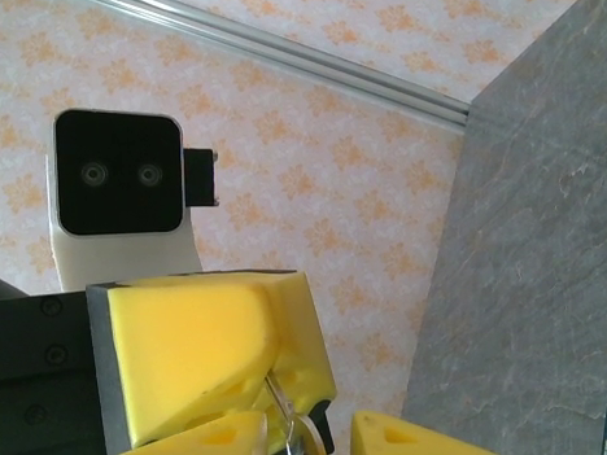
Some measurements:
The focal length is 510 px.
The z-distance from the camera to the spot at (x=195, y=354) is 10.1cm.
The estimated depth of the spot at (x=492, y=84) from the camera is 71.0cm.
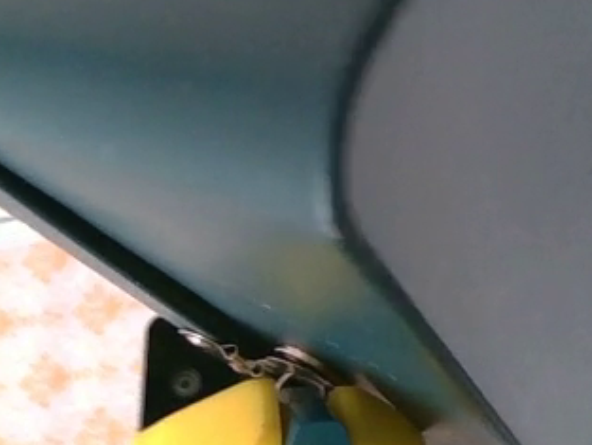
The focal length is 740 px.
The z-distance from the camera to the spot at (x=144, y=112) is 7.5cm.
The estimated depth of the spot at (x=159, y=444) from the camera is 13.4cm.
